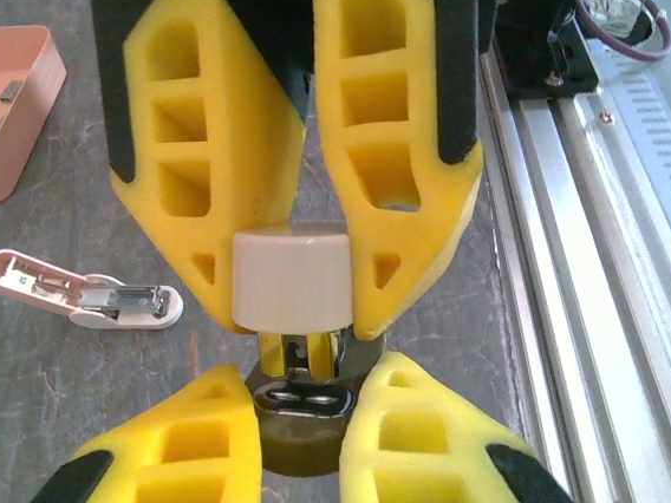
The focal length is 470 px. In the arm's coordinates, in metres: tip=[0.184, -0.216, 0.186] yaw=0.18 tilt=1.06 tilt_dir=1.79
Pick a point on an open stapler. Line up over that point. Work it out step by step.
Open stapler: at (80, 291)
Going straight down, the gripper lands at: (310, 392)
Offset right in the picture ≈ -0.158 m
Offset up in the picture ≈ 0.105 m
Picture right, in the arm's axes = (cos(yaw), sin(yaw)) = (cos(0.18), sin(0.18)) = (0.984, 0.179)
Picture up, in the arm's axes = (-sin(yaw), cos(yaw)) = (-0.179, 0.984)
Move = offset right * picture right + offset up * picture up = -0.158 * (0.984, 0.179) + 0.105 * (-0.179, 0.984) = (-0.174, 0.075) m
New position = tip + move = (0.184, -0.216) + (-0.174, 0.075) = (0.010, -0.141) m
Length of the move = sqrt((-0.174)^2 + 0.075^2) = 0.189 m
Already lined up (within 0.02 m)? 0.189 >= 0.02, so no
